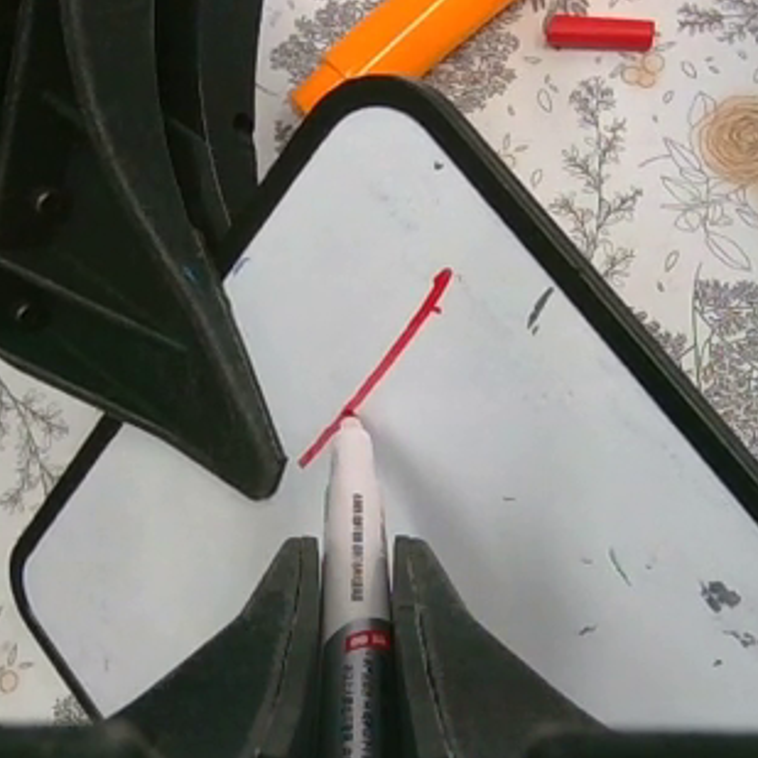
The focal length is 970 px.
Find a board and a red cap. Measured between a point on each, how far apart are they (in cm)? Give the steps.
Board: pixel (592, 509), depth ≈ 17.3 cm
Red cap: pixel (612, 33), depth ≈ 38.3 cm
Difference across the image ≈ 18.3 cm
Depth difference = 38.3 − 17.3 = 21.0 cm
Distance = √(difference across the image² + depth difference²) = √(18.3² + 21.0²) = 27.9 cm
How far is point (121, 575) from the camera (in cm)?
26.1
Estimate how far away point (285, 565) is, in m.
0.128
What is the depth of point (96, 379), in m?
0.227
